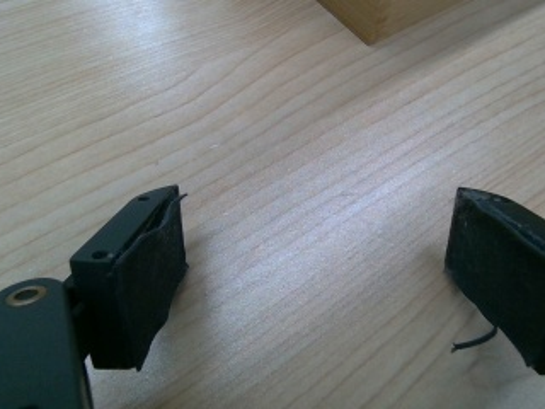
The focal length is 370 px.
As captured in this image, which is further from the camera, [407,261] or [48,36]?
[48,36]

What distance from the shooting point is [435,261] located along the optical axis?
4.09 inches

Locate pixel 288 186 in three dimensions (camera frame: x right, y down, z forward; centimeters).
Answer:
(0.5, -0.6, 11.6)

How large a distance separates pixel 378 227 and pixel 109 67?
0.374 ft

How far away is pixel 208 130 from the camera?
0.126 m

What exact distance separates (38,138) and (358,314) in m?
0.118

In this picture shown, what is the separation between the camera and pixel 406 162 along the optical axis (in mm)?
119

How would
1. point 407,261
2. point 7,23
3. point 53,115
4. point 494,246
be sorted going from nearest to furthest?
1. point 494,246
2. point 407,261
3. point 53,115
4. point 7,23

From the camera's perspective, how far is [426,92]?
0.132 m

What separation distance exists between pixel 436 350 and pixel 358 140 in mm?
67

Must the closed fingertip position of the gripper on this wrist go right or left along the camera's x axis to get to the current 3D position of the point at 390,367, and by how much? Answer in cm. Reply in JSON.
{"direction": "right", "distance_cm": 1.8}

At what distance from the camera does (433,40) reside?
5.65 inches

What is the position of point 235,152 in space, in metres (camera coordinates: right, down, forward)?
(-0.012, -0.017, 0.122)

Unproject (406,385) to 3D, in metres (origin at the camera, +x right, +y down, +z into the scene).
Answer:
(0.033, 0.045, 0.090)

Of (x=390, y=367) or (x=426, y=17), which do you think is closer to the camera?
(x=390, y=367)

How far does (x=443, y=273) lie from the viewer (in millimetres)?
102

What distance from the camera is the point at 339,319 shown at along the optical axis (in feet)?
0.319

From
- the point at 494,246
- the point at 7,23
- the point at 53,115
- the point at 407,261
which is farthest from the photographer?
the point at 7,23

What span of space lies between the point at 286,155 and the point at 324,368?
0.211ft

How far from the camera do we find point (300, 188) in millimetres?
115

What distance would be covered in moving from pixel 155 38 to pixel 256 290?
10.9 cm

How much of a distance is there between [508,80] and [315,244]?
9.7 centimetres

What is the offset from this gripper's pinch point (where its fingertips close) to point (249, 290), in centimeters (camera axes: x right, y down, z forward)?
(-1.8, 1.6, -1.2)

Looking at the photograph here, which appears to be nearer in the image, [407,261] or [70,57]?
[407,261]

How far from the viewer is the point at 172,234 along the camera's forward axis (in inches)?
3.28

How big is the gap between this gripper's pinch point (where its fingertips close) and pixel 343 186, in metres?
0.017

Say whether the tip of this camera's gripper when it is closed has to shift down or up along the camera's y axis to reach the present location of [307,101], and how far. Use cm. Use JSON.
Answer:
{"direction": "up", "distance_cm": 4.4}
